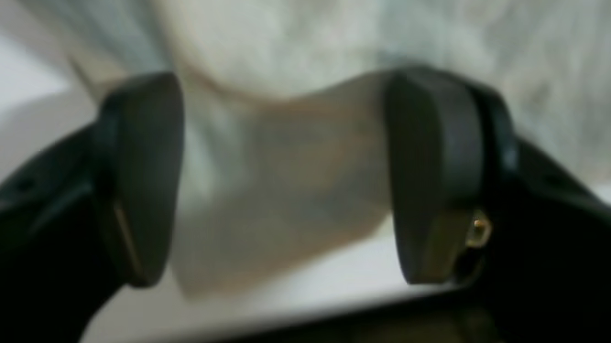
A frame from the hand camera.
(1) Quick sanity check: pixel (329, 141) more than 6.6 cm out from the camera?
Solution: yes
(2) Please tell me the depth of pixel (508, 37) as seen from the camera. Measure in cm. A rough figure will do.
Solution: around 13 cm
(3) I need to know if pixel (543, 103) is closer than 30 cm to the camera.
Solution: yes
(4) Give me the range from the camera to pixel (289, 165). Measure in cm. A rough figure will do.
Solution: around 14 cm
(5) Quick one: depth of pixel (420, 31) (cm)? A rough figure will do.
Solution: around 13 cm
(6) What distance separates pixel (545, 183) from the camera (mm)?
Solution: around 79 mm
